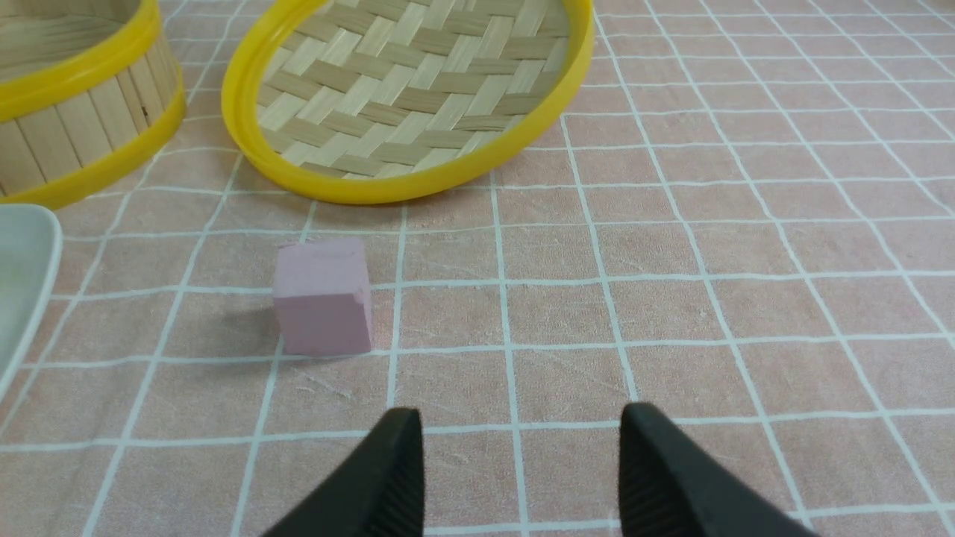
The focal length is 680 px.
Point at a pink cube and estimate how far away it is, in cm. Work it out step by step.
Pixel: (323, 288)
Endpoints: (317, 242), (326, 355)
Size in pixels = √((326 − 317)² + (355 − 242)²) = 113 px
Physical size ≈ 4.7 cm
Depth = focal length × physical size / size in pixels = 680 × 4.7 / 113 = 28.3 cm
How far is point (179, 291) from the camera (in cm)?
30.8
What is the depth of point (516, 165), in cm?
38.9
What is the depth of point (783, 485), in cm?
24.1
